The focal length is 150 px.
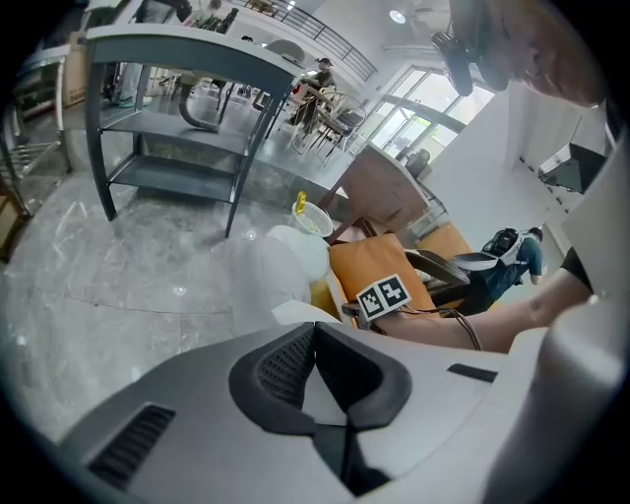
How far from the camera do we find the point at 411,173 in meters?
2.082

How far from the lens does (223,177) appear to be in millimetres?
738

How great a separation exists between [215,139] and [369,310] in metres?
0.828

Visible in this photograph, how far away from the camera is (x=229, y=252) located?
0.736 metres

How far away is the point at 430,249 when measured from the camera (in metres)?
2.498

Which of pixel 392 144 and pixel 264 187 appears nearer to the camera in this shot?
pixel 264 187

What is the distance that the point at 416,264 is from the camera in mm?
655

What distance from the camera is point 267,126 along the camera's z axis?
1.309 feet

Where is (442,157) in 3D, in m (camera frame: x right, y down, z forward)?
(2.711, -2.073, 2.282)

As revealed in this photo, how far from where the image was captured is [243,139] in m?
0.579

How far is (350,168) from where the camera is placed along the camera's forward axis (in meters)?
1.003

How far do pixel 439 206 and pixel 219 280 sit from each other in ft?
10.467

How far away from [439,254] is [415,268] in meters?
2.509

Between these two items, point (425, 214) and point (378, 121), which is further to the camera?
point (378, 121)

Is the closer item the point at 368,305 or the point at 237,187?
the point at 368,305

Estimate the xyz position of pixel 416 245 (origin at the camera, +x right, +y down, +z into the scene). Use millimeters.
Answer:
(2007, -168, 2633)

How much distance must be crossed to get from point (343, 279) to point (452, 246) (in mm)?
2863
